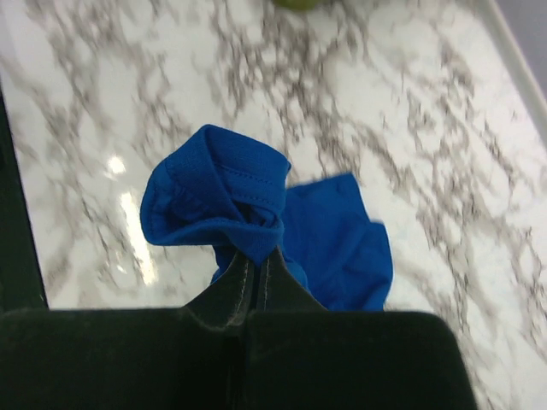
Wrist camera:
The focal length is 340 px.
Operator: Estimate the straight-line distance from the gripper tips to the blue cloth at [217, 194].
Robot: Roughly 1.5 in.
